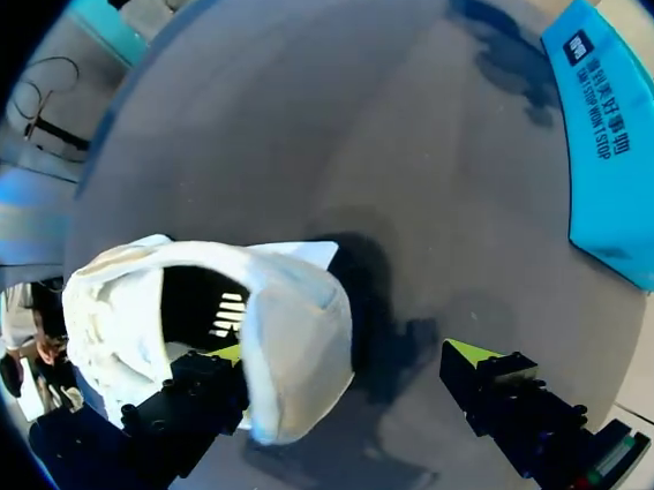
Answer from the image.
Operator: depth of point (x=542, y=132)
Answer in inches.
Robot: 6.1
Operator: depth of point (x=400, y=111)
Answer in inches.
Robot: 6.7
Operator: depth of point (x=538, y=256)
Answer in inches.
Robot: 6.0
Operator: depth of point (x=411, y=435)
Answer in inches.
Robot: 6.1
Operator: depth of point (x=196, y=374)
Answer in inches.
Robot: 2.6
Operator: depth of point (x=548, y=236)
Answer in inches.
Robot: 6.0
